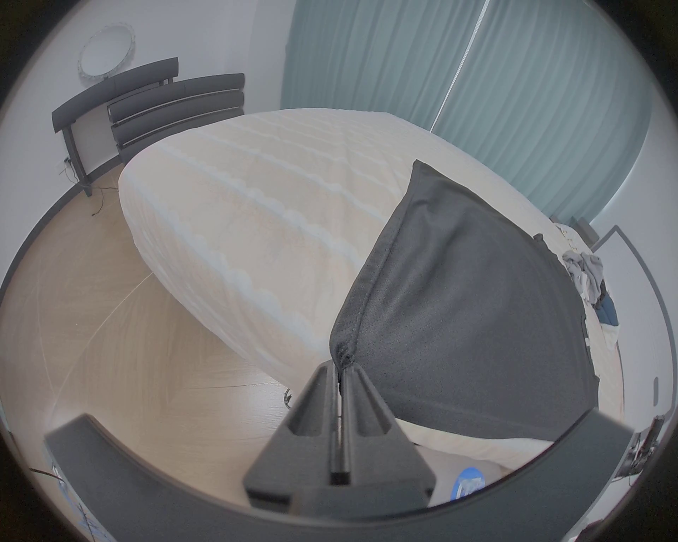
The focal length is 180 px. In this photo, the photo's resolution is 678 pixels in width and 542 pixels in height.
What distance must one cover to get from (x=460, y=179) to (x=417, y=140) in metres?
0.286

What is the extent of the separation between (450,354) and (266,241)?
0.584 feet

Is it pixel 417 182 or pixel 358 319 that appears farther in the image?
pixel 417 182

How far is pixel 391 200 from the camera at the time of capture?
226 mm

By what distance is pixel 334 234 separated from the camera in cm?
16.5

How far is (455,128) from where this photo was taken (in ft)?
3.506

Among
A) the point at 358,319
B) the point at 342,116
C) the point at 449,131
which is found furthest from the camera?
the point at 449,131

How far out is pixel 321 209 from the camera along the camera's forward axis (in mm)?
180

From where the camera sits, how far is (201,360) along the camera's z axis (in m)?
0.397

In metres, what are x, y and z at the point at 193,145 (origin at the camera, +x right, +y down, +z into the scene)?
(-0.235, -0.204, 0.211)

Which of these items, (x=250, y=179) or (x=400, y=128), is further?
(x=400, y=128)

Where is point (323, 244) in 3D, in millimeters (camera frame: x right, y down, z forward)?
(-12, -23, 156)

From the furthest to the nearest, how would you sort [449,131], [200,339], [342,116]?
[449,131]
[342,116]
[200,339]

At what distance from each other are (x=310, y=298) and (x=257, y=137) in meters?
0.315

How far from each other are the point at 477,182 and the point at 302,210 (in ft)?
1.878

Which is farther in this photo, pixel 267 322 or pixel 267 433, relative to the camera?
pixel 267 433

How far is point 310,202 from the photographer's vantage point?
0.182m

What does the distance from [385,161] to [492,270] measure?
0.864 ft

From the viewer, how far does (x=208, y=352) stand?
41.5 cm

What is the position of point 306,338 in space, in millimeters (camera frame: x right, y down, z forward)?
(-22, 47, 122)

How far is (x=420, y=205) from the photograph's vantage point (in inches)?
8.44

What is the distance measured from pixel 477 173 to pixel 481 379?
0.757 metres

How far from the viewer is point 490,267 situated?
18.4 cm
